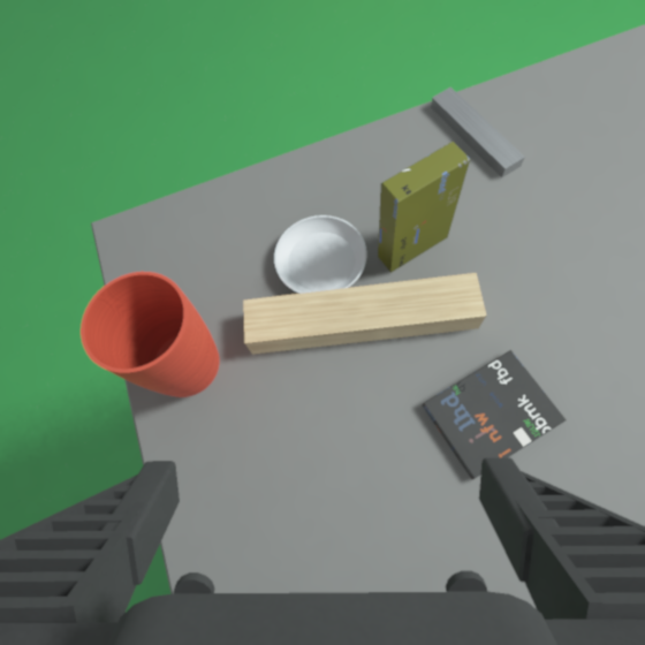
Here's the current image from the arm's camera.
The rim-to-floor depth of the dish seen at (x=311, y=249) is 1.0 cm.
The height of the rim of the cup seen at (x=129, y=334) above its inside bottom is 8.3 cm.
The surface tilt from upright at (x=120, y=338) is 3°.
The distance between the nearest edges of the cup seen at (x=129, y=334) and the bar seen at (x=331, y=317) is 2.1 cm.
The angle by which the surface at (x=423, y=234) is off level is 90°.
